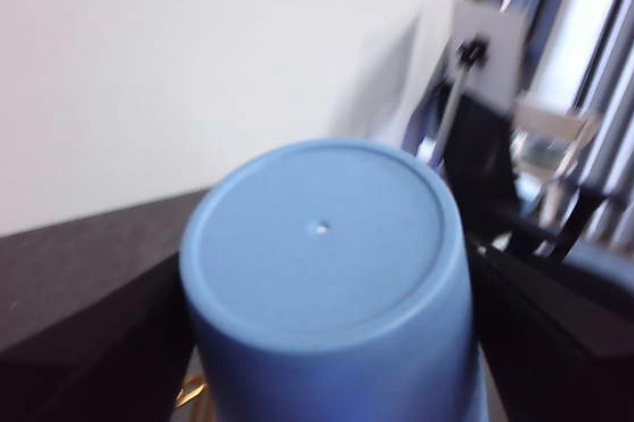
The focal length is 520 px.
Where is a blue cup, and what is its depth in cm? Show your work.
Position in the image: (325, 276)
Opposite edges: (190, 308), (467, 270)
Size in pixels = sqrt((467 - 190)^2 + (308 - 270)^2) = 280 px
Physical size ≈ 5.0 cm
Distance from the camera = focal length * physical size / size in pixels = 520 * 5.0 / 280 = 9.3 cm
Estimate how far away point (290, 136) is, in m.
1.050
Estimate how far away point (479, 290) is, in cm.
11.7
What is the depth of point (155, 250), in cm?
73.5
